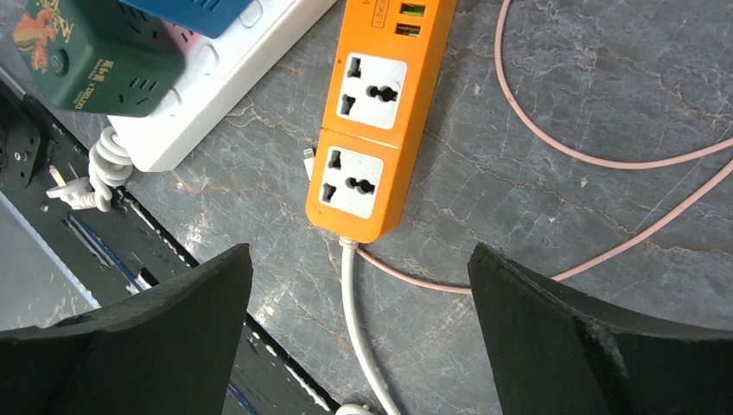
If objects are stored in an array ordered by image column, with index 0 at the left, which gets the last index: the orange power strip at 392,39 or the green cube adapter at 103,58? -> the orange power strip
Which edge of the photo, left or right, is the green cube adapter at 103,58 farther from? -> right
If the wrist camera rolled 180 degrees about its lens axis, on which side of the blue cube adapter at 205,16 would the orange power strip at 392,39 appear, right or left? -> left
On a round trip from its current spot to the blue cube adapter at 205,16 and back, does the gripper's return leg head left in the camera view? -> no
